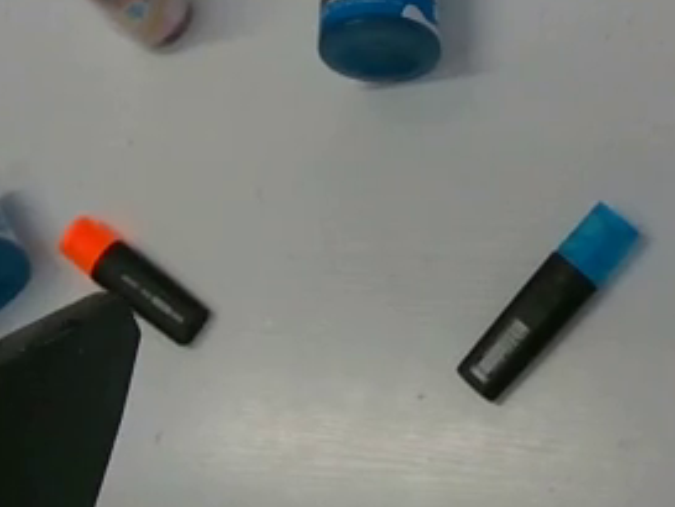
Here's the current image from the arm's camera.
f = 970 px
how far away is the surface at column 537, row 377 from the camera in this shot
44.7 centimeters
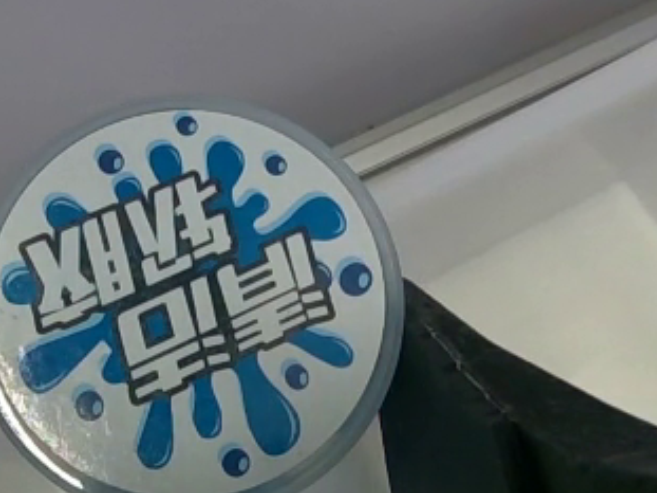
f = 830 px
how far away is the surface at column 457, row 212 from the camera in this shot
24.2 centimeters
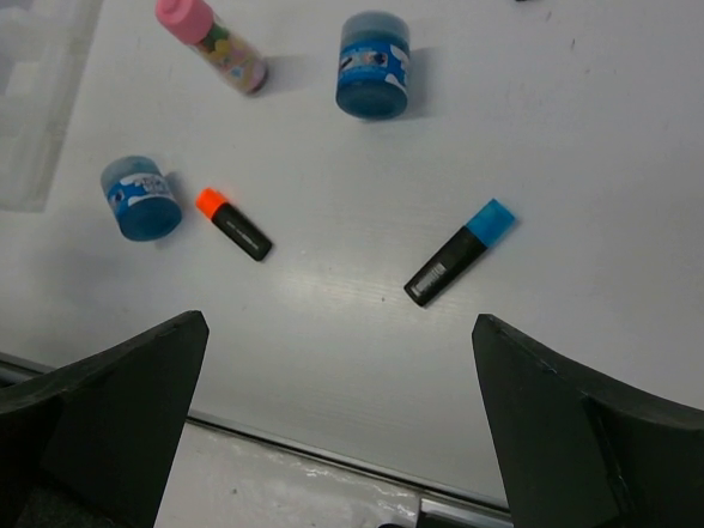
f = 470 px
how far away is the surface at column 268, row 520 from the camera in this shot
41.2 centimeters
